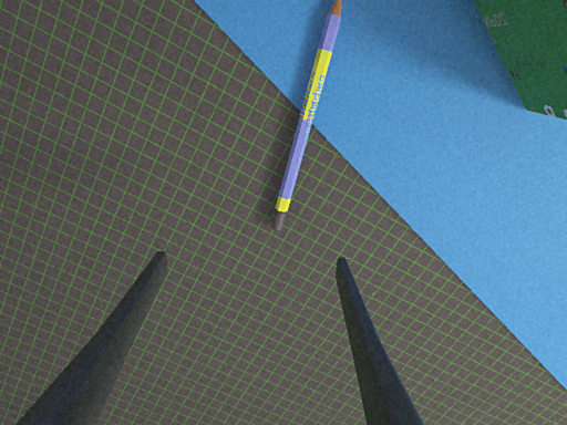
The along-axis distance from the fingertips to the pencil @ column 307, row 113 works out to 7.0cm.
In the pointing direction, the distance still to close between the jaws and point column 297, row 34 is 7.9cm.
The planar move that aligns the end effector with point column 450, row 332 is 14.1cm right and 10.5cm down.
